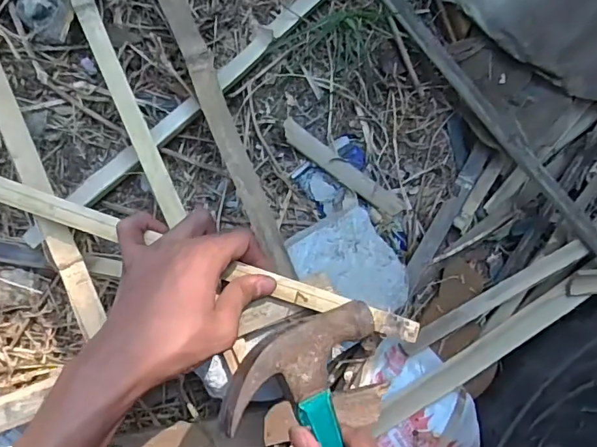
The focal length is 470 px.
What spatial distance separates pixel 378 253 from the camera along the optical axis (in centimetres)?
41.0

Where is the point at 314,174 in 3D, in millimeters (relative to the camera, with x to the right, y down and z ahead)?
(16, -48, 466)

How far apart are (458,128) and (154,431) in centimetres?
43.3

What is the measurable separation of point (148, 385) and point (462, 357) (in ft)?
1.085

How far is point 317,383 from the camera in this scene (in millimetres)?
322

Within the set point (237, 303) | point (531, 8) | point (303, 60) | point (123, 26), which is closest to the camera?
point (237, 303)

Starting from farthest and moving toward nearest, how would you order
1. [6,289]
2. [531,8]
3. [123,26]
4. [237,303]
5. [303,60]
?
[531,8], [303,60], [123,26], [6,289], [237,303]

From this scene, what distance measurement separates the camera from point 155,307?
28.9 cm

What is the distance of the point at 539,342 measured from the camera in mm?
480

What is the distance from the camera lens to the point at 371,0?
0.488 m

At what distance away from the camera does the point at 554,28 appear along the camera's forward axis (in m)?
0.521

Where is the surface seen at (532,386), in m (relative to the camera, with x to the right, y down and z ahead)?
(0.211, 0.148, 0.434)

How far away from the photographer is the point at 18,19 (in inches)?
15.06

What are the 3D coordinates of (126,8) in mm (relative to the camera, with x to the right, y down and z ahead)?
(-155, -195, 415)

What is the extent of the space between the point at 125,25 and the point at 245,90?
0.397 feet

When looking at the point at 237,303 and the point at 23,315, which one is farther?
the point at 23,315

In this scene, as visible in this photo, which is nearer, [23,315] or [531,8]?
[23,315]

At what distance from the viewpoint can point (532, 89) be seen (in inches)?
20.88

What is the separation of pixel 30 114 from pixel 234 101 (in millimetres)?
178

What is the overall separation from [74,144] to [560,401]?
46.7cm

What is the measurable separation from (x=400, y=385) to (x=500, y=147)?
26.4 cm

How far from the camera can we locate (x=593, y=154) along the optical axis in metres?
0.543
